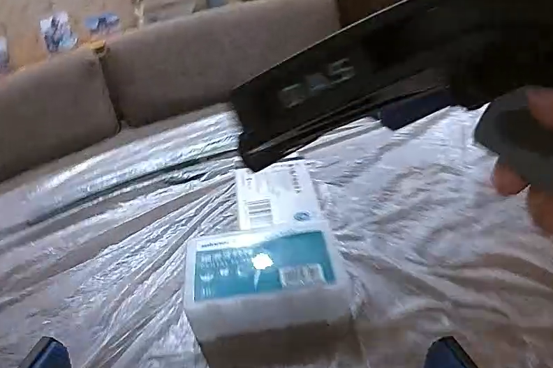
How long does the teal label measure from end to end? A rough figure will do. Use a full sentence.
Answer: The overall length of the teal label works out to 64 millimeters.
